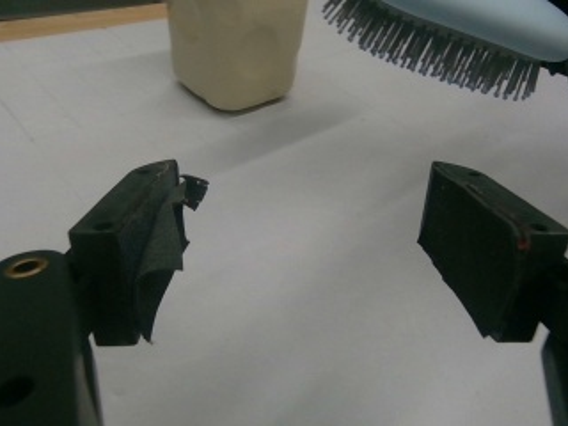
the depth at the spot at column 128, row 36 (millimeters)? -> It's 378 mm away.
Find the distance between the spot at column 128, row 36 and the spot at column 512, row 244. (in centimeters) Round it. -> It's about 40 cm.
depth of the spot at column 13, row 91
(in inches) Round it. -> Its depth is about 11 in.
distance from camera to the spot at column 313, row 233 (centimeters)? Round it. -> Somewhere near 22 cm.
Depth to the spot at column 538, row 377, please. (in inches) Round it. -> Around 7 in.
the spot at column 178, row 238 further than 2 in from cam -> yes
